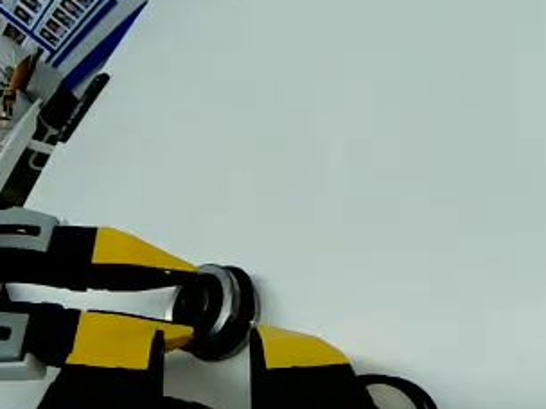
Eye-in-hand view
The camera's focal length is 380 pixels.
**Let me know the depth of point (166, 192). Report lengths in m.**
0.268 m

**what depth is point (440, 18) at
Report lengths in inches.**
6.9 in

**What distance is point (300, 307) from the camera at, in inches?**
5.9 in

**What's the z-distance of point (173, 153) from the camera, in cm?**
29.4 cm

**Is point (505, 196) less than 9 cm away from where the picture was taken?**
no

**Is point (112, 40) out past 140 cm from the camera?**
yes

